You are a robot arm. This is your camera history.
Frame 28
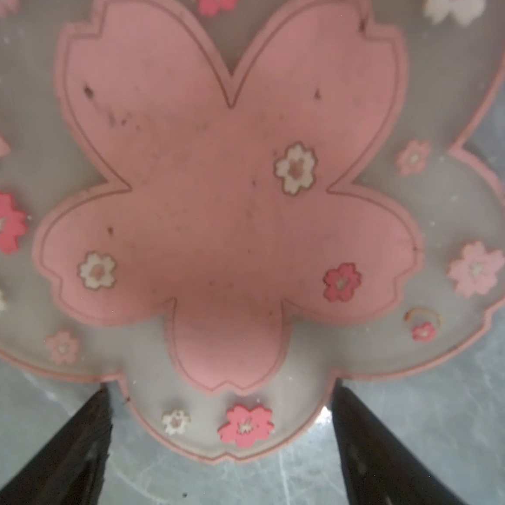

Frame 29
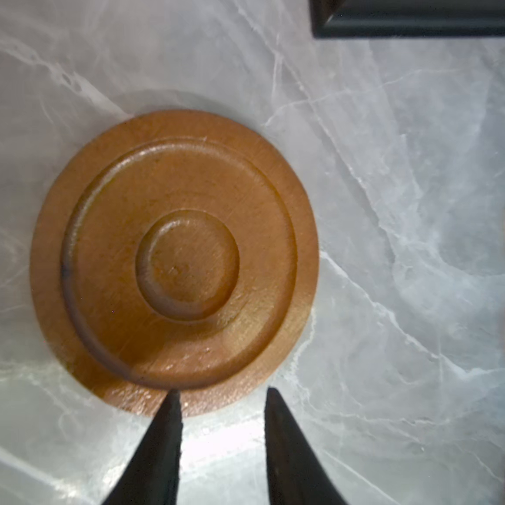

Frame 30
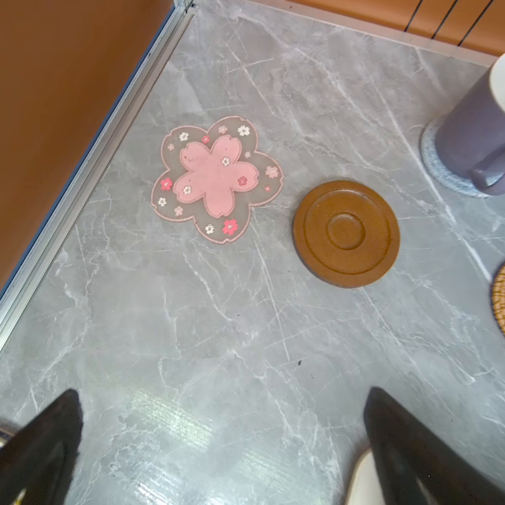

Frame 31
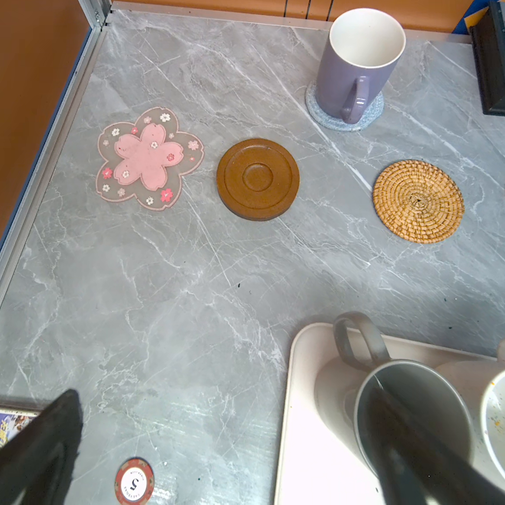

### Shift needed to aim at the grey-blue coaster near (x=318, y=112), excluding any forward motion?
140 mm right, then 52 mm up

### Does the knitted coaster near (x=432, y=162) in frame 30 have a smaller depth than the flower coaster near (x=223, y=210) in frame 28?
no

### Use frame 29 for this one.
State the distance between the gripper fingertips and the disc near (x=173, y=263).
52 mm

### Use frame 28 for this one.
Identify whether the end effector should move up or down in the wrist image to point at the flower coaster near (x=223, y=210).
up

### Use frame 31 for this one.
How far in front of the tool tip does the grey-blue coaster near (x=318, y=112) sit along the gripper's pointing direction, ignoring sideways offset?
385 mm

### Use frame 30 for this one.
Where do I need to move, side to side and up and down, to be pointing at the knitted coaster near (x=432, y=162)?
241 mm right, then 13 mm up

